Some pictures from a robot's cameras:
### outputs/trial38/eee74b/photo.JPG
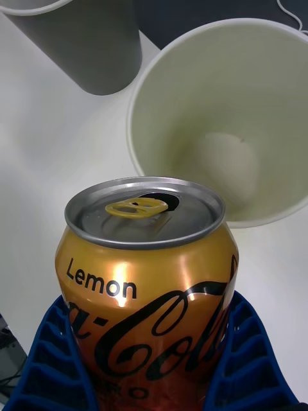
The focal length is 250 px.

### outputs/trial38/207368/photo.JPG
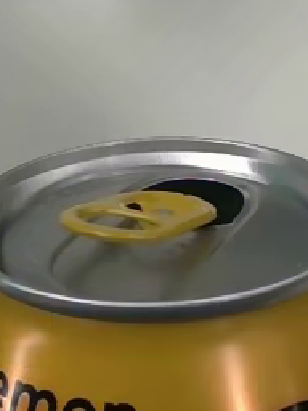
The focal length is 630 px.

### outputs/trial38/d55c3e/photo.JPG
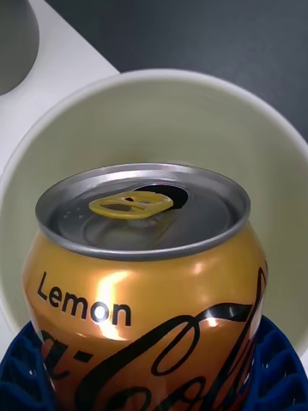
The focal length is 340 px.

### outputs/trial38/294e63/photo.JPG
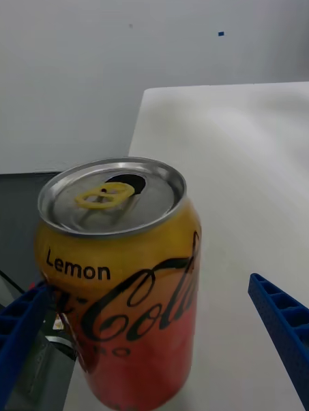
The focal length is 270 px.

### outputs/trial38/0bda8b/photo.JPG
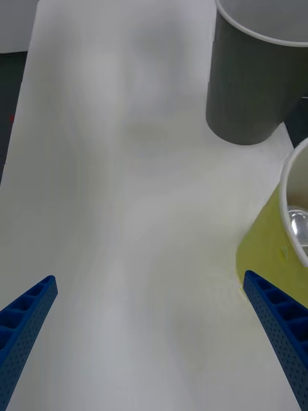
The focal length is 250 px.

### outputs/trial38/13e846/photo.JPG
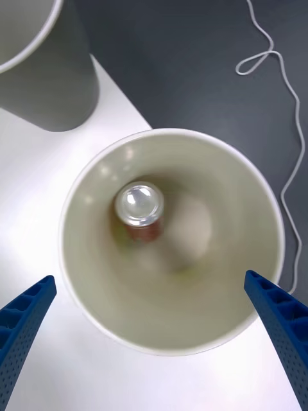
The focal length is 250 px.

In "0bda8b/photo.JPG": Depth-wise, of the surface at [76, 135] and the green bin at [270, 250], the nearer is the green bin at [270, 250].
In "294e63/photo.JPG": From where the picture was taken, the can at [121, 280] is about 92 millimeters away.
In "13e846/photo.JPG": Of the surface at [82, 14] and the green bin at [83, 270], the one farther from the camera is the surface at [82, 14].
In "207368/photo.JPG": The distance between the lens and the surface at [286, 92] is 454 millimeters.
